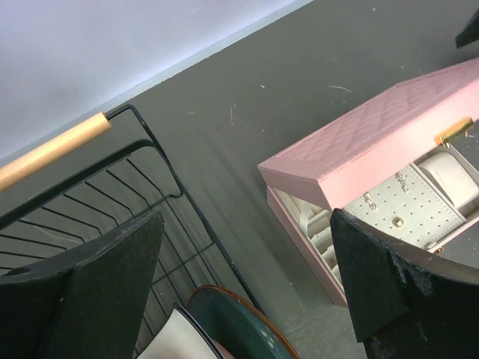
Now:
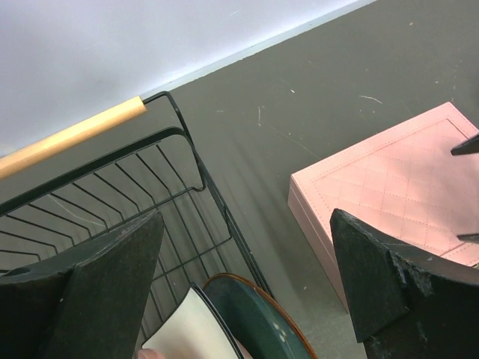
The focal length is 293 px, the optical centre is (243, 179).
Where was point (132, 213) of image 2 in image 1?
[111, 227]
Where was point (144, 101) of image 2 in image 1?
[108, 116]
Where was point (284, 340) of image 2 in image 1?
[272, 346]
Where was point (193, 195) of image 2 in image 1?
[171, 203]
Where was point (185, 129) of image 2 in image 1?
[155, 141]
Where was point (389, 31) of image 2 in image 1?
[353, 17]
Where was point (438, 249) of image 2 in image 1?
[413, 236]
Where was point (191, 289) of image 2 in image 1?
[174, 310]
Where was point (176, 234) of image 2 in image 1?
hidden
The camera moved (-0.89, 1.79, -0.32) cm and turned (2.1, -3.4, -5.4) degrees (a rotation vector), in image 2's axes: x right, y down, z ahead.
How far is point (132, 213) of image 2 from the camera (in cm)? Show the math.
Match in image 1: (111, 227)
Lens distortion: small
Corrected for the turn = (111, 227) rotated by (-2.1, 3.4, 5.4) degrees = (126, 225)
Parallax in y = 225 − 213 = 12 px
Pixels from centre = 225 − 179 = 46 px
Depth = (focal length × move down − pixels from centre × move ahead) ÷ parallax = (293 × 1.79 − 46 × (-0.32)) ÷ 12 = (524.47 − (-14.72)) ÷ 12 = 539.19 ÷ 12 = 44.9 cm
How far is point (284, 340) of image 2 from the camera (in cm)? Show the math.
Match in image 1: (272, 346)
Lens distortion: small
Corrected for the turn = (272, 346) rotated by (-2.1, 3.4, 5.4) degrees = (274, 365)
Parallax in y = 365 − 340 = 25 px
Pixels from centre = 365 − 179 = 186 px
Depth = (focal length × move down − pixels from centre × move ahead) ÷ parallax = (293 × 1.79 − 186 × (-0.32)) ÷ 25 = (524.47 − (-59.52)) ÷ 25 = 583.99 ÷ 25 = 23.4 cm
